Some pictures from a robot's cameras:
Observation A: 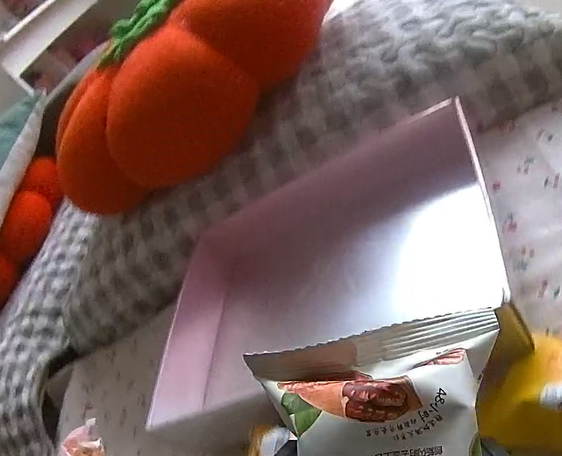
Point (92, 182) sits 48 cm from the camera.
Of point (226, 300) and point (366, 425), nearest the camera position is point (366, 425).
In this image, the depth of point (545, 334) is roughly 25 cm.
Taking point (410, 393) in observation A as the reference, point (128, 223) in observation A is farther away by 42 cm.
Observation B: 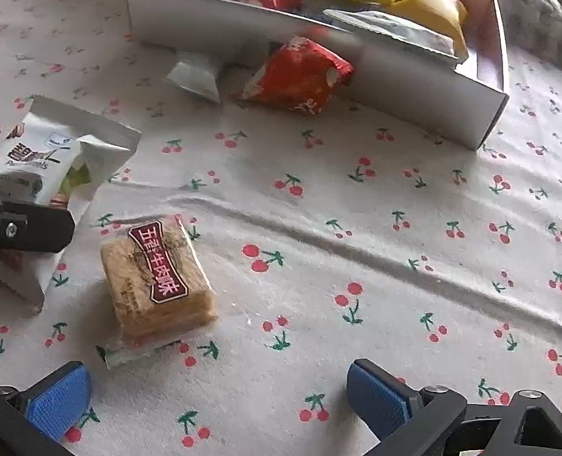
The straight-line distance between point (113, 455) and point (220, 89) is 21 cm.
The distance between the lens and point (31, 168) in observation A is 84 cm.
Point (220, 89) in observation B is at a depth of 25 cm.
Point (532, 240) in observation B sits 21 cm from the camera.
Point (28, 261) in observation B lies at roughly 15 cm from the camera.
